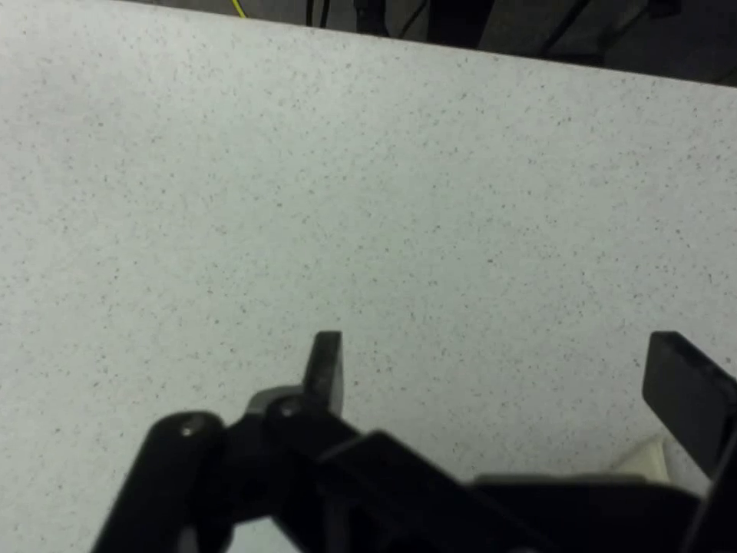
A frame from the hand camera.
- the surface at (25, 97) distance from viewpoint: 13 in
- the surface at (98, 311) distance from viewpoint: 13 in
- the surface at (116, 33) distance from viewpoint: 13 in
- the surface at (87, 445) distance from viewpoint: 14 in
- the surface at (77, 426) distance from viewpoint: 14 in
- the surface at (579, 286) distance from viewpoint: 12 in
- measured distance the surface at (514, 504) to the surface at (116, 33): 13 in
